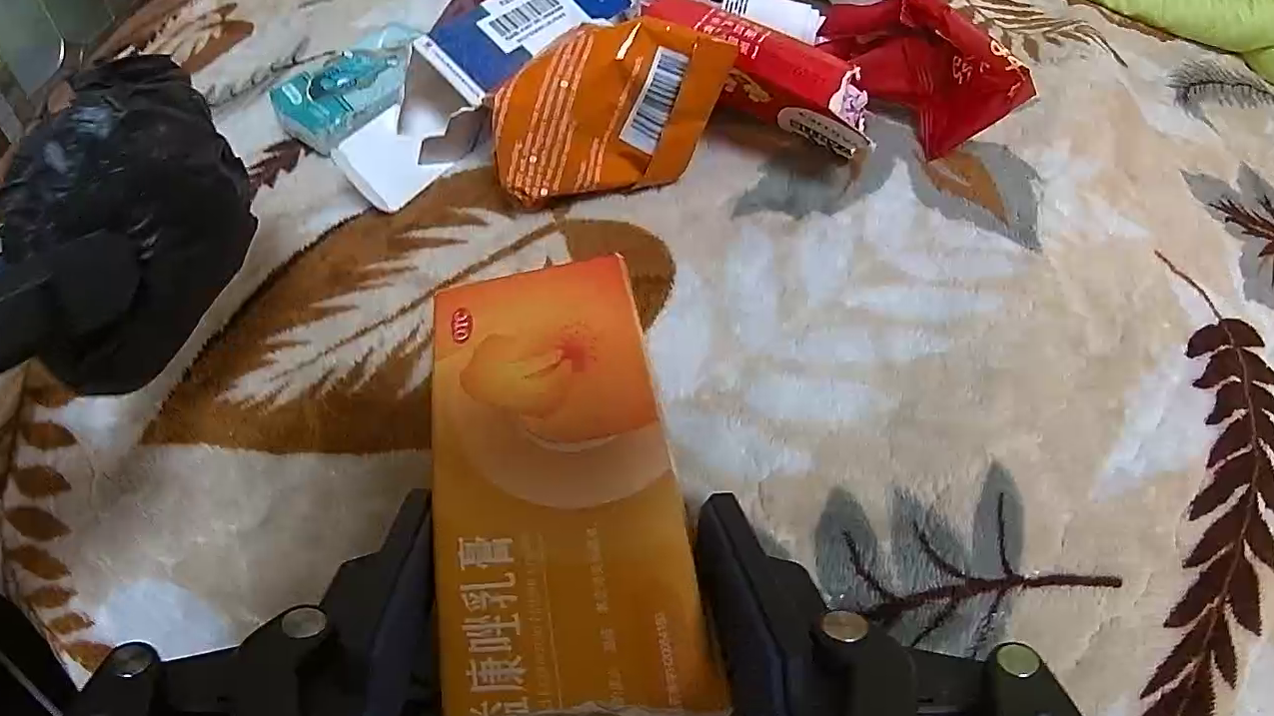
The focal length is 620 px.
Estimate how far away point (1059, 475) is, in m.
0.116
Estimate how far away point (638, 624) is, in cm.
9.3
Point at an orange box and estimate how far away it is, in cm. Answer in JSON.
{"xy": [562, 506], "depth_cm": 10.7}
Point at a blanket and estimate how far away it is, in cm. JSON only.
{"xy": [929, 356], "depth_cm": 14.4}
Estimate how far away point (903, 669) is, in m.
0.064
